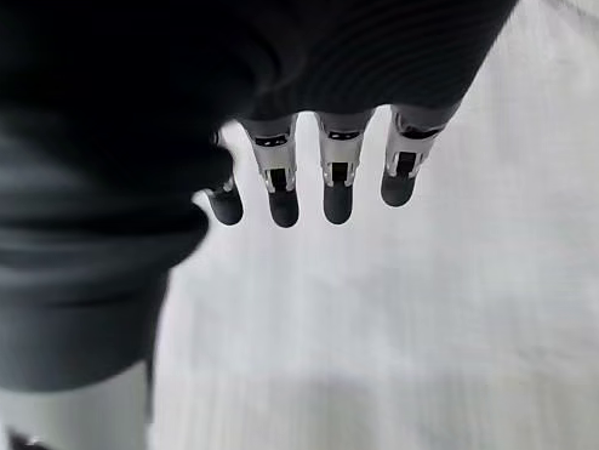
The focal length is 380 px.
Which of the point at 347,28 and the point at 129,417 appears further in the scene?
the point at 129,417

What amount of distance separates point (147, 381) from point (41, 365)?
0.093 feet

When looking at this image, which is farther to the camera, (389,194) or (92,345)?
(389,194)

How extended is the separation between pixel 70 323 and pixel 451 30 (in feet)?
0.27

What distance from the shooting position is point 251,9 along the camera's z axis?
0.05m

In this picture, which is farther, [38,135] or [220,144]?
[220,144]

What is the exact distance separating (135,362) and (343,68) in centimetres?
7.1

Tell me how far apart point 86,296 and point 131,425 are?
0.183ft

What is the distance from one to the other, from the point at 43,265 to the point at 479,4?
79 mm

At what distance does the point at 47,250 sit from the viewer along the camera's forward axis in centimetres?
5.4

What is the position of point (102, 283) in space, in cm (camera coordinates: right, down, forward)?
(-3.2, 0.9, 6.1)

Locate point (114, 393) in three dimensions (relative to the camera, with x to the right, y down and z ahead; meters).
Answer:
(-0.039, 0.036, 0.078)

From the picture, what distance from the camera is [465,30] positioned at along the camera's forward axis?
0.07 m

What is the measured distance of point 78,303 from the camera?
62 mm

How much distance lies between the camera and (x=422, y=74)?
0.08 meters

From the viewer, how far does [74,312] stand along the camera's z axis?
0.205 ft

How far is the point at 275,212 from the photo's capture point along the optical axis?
0.616 feet

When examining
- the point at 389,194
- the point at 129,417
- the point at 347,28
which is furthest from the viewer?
the point at 389,194

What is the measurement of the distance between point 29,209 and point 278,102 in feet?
0.17

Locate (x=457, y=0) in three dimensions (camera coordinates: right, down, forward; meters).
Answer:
(0.025, -0.035, 0.064)

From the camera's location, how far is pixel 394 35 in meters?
0.07

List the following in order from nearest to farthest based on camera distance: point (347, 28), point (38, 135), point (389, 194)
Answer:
point (38, 135) → point (347, 28) → point (389, 194)

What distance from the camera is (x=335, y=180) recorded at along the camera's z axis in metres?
0.17
